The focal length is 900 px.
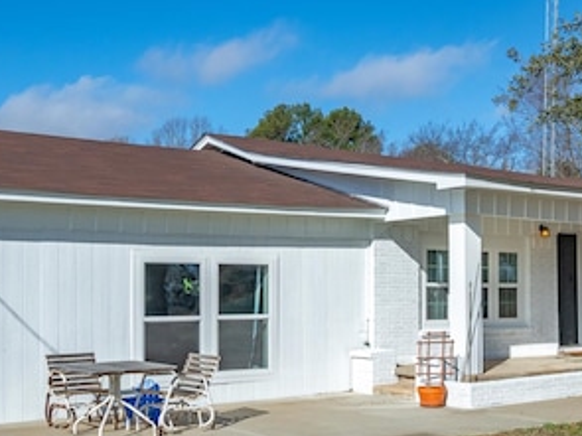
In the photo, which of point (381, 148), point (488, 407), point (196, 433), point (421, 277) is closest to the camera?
point (196, 433)

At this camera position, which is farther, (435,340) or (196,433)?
(435,340)

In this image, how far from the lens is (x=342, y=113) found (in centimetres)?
4226

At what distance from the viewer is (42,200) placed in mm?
10705

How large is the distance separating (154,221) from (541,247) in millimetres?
8069

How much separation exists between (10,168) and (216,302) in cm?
316

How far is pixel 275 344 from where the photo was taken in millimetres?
12728

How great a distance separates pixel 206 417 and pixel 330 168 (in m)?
4.44

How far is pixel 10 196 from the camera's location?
10.5 metres

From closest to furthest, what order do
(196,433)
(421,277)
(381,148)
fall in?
(196,433)
(421,277)
(381,148)

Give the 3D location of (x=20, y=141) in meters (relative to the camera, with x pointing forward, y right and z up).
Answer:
(14.19, -4.17, 1.17)

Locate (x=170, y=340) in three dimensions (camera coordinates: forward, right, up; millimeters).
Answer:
(11897, -1594, -1627)

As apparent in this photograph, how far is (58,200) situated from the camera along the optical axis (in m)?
10.8

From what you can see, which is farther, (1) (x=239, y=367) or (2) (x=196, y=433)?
(1) (x=239, y=367)

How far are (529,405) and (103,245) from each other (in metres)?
6.11

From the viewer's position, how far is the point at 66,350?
36.2 ft

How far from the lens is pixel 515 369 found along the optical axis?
45.3 ft

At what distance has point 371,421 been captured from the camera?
10748mm

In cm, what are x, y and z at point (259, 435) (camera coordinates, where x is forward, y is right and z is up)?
(976, -35, -239)

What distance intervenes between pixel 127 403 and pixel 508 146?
3646cm

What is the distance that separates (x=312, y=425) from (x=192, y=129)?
1714 inches

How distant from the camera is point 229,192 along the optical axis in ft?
41.8

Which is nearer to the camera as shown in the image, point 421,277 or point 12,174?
point 12,174
